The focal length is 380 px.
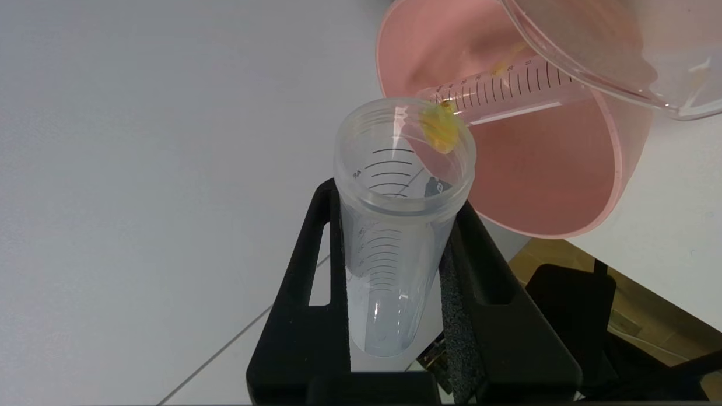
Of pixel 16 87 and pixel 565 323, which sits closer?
pixel 16 87

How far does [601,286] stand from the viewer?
1061 millimetres

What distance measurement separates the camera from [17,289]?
0.752ft

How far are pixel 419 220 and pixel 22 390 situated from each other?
33.8 centimetres

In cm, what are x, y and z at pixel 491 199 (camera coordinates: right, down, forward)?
(8.7, -0.2, 25.0)

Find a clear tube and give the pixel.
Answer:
(399, 229)

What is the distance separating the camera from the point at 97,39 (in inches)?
7.59

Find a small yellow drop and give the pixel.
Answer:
(439, 128)

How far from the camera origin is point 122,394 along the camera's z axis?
1.064ft

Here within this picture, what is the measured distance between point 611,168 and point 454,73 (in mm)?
111

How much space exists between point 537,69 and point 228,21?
18.0 centimetres

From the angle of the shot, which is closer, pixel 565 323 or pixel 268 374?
pixel 268 374

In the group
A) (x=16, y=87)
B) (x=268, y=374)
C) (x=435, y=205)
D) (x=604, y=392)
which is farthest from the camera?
(x=604, y=392)

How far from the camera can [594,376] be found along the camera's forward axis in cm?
96.9

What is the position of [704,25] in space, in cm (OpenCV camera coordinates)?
(14.8, -7.6, 16.3)

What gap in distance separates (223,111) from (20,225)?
0.13m

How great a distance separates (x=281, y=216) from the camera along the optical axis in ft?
1.10

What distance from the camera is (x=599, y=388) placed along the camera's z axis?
0.96 m

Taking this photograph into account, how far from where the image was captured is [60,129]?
0.663 ft
